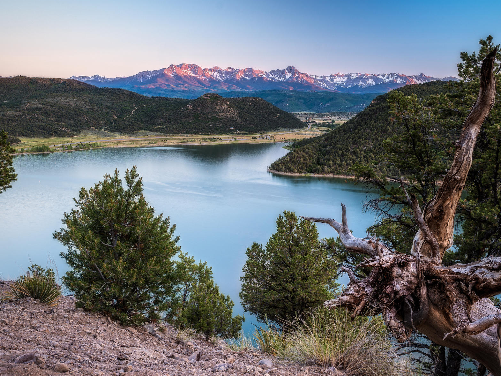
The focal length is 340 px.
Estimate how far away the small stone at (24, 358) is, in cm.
273.0
